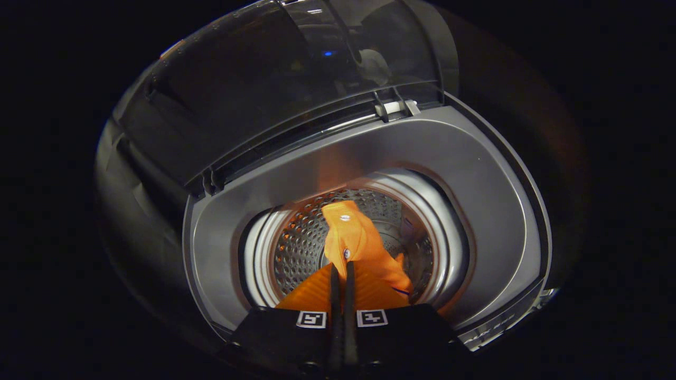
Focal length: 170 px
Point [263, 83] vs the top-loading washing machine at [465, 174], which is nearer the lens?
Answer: Pretty sure it's point [263, 83].
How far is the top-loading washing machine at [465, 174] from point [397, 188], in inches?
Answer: Best guess: 3.3 inches.
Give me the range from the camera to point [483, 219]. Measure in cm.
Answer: 11.7 centimeters, roughly.
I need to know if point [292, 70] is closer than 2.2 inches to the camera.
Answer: no
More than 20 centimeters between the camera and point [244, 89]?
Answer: no
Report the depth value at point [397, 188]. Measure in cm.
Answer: 20.1 centimeters.
